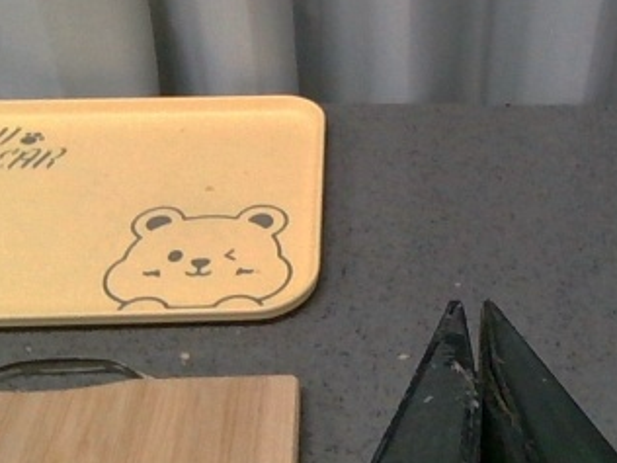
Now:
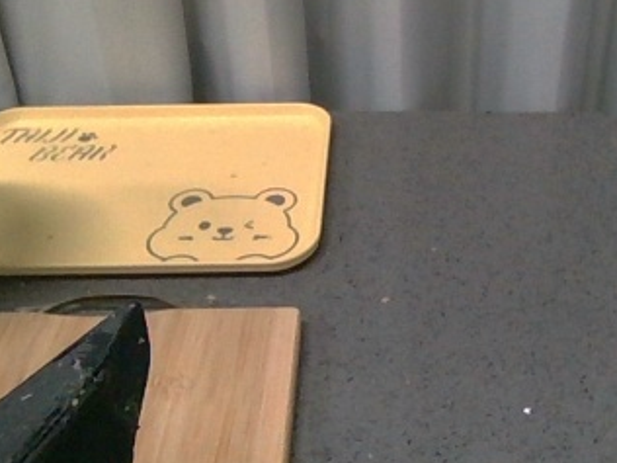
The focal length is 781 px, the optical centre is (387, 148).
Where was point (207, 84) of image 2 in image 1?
[177, 73]
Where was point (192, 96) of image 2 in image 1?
[159, 87]
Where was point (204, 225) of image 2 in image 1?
[174, 256]
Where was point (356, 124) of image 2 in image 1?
[354, 120]
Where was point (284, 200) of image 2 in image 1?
[272, 220]
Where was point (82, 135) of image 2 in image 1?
[26, 136]
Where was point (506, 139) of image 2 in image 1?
[530, 139]
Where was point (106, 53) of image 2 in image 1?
[53, 39]
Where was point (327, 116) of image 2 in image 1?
[319, 111]
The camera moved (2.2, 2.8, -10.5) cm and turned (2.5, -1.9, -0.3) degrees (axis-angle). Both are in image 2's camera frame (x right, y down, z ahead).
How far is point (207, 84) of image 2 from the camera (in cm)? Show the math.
Same point in image 1: (177, 73)
Lens distortion: small
With the camera's turn undone = (177, 73) rotated by (-2.5, 1.9, 0.3) degrees = (205, 107)
Disparity in y = 107 - 84 = 23 px
Pixels from centre = 107 - 148 = -41 px
Depth = (focal length × move down - pixels from centre × move ahead) / disparity = (781 × 2.8 - (-41) × (-10.5)) / 23 = (2186.8 - 430.5) / 23 = 1756.3 / 23 = 76.4 cm
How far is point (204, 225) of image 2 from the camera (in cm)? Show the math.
Same point in image 1: (174, 256)
Lens distortion: small
With the camera's turn undone = (174, 256) rotated by (-2.5, 1.9, 0.3) degrees = (200, 289)
Disparity in y = 289 - 225 = 64 px
Pixels from centre = 289 - 148 = 141 px
Depth = (focal length × move down - pixels from centre × move ahead) / disparity = (781 × 2.8 - 141 × (-10.5)) / 64 = (2186.8 - (-1480.5)) / 64 = 3667.3 / 64 = 57.3 cm
